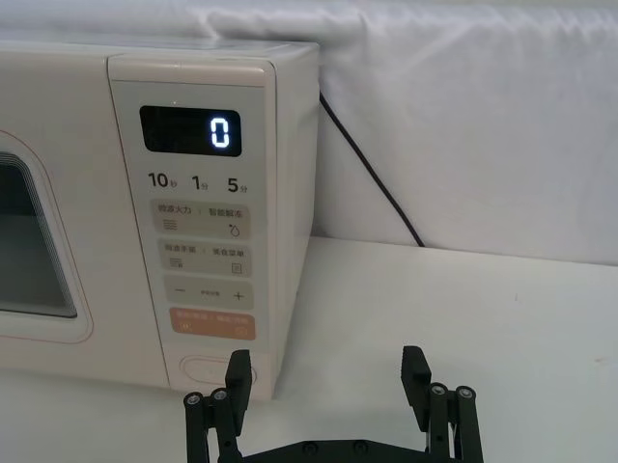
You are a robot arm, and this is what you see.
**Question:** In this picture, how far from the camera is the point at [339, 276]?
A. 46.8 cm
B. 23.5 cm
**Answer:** A

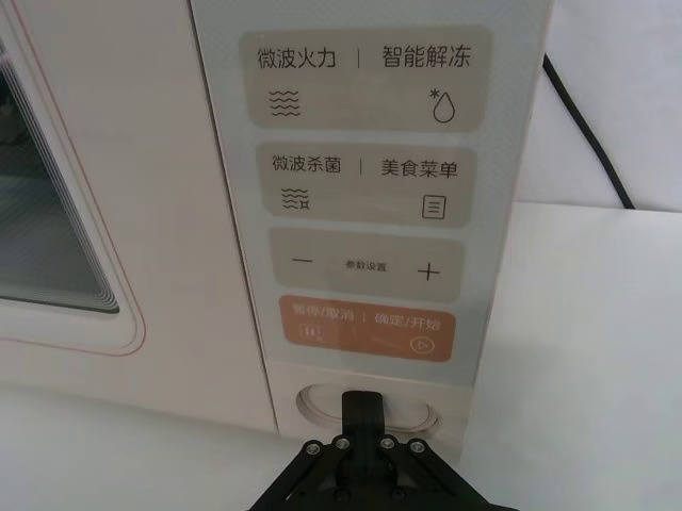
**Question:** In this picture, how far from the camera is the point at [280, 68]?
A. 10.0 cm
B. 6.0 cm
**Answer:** A

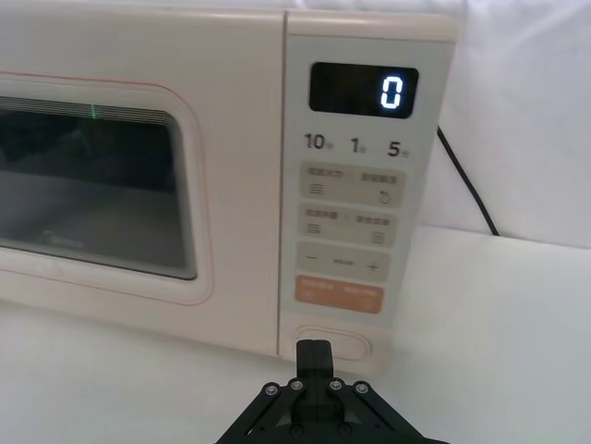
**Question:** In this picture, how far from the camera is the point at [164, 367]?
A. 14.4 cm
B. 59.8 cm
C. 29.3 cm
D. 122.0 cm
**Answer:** C

